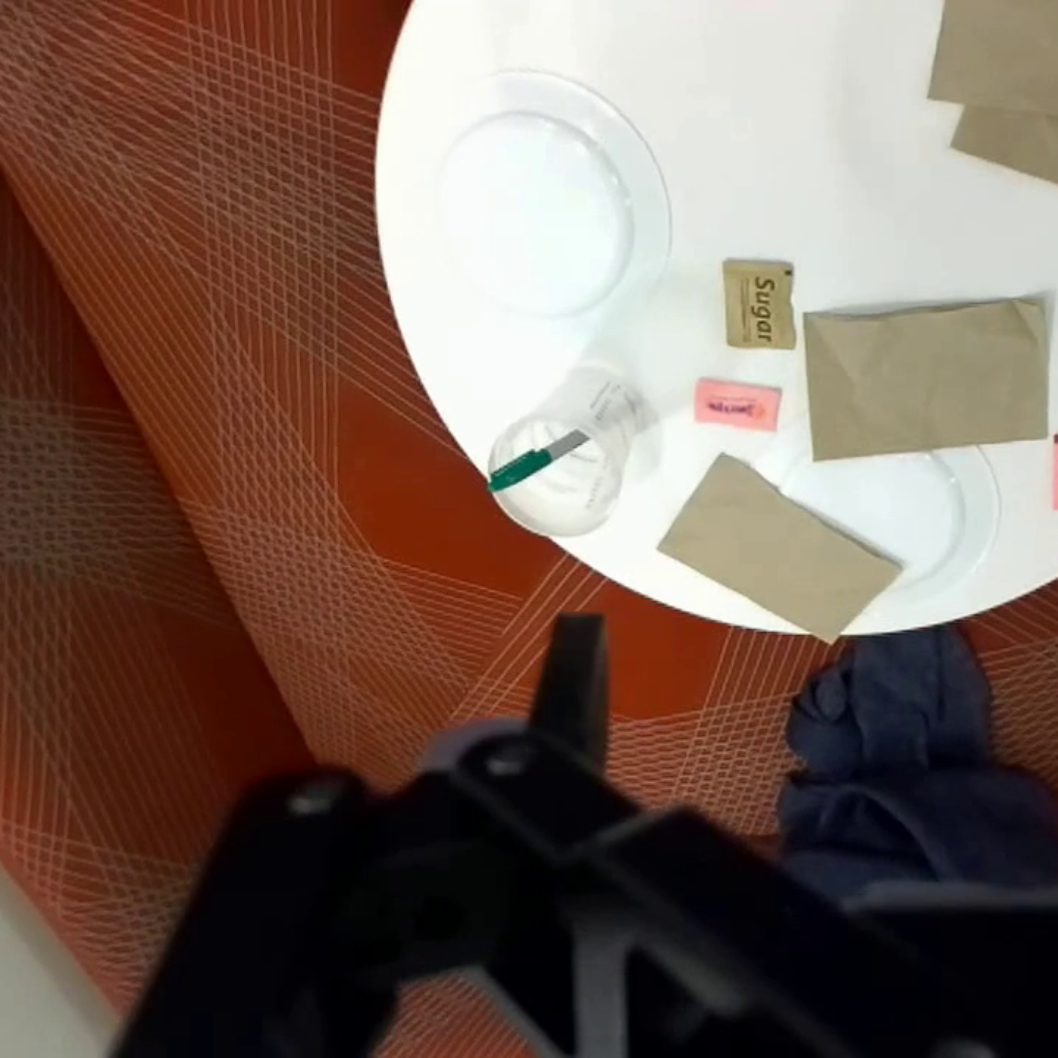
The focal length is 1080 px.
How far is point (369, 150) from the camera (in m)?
1.010
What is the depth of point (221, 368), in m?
1.164
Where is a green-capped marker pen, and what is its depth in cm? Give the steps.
Pixel: (529, 460)
Edge pixels: (488, 486), (583, 433)
Size in pixels = √((583 - 488)² + (486 - 433)²) = 109 px
True size ≈ 7.8 cm
Distance = focal length × true size / size in pixels = 1080 × 7.8 / 109 = 77.3 cm
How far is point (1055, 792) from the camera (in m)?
1.364
